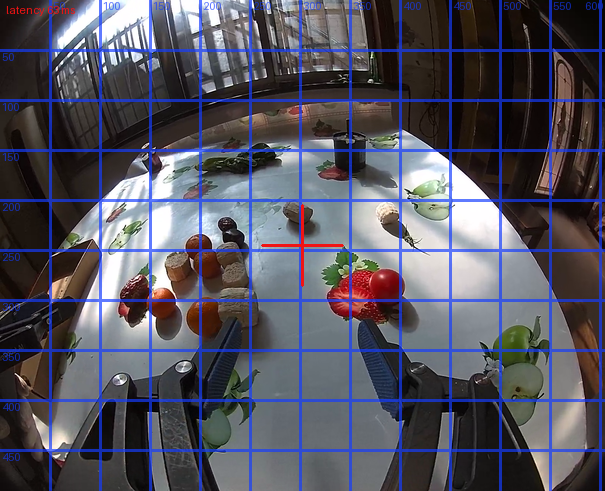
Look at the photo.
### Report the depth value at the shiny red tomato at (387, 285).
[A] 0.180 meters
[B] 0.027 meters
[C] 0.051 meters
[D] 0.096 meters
A

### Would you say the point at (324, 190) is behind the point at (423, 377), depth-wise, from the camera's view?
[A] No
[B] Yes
B

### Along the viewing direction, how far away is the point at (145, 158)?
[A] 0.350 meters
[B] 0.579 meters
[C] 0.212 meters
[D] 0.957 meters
B

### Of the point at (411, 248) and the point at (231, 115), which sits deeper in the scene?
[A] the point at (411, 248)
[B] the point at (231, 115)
B

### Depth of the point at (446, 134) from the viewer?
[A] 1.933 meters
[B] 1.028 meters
B

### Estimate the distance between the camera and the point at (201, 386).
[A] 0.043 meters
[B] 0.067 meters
B

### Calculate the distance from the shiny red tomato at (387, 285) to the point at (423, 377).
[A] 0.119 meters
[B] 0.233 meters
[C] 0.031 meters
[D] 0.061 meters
A

